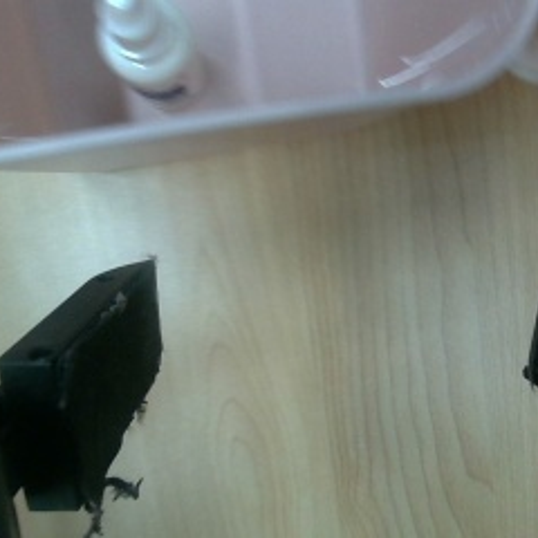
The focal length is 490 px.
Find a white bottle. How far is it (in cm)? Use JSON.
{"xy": [144, 36], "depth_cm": 14.5}
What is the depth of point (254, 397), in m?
0.244
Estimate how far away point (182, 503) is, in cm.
25.0
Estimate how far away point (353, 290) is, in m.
0.239
